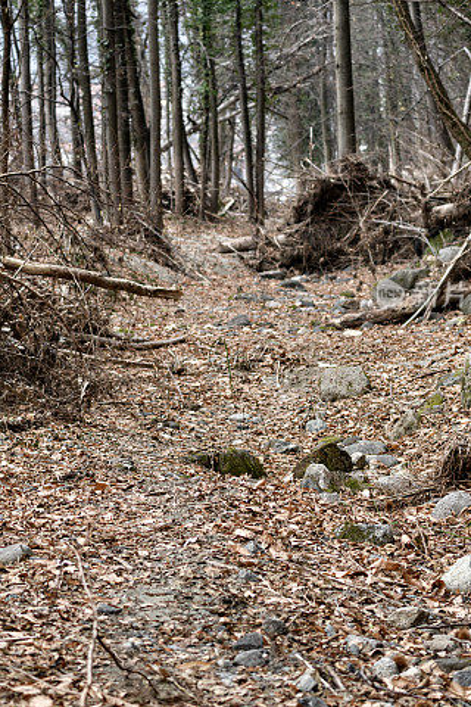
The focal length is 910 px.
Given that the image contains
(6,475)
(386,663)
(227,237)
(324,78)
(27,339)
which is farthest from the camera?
(324,78)

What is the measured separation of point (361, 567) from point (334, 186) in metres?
9.27

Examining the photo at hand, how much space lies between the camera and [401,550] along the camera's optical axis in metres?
4.56

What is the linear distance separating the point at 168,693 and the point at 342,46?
43.0 feet

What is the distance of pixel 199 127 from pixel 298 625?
69.0ft

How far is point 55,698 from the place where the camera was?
2.88 metres

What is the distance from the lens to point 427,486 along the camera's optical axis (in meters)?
5.28

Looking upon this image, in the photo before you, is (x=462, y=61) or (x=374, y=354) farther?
(x=462, y=61)

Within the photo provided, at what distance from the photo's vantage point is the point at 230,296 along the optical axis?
11.7 meters

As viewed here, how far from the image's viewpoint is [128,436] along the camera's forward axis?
20.7 ft

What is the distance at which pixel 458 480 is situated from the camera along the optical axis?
5.23 meters

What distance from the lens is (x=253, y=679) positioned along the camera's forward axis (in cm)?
328

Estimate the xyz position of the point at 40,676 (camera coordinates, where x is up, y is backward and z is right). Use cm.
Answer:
(-105, -305, -64)

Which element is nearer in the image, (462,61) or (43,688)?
(43,688)

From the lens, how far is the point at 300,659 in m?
3.44

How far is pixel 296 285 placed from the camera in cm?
1249

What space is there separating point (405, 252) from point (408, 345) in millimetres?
4082

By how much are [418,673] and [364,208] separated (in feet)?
32.6

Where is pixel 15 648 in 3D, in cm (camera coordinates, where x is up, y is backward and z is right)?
(-102, -324, -77)

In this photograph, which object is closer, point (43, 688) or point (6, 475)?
point (43, 688)

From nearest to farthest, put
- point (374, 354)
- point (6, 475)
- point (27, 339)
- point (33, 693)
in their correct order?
point (33, 693)
point (6, 475)
point (27, 339)
point (374, 354)

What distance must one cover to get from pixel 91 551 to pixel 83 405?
243 centimetres

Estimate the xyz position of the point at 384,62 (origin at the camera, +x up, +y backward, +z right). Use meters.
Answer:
(8.35, -25.87, 4.29)
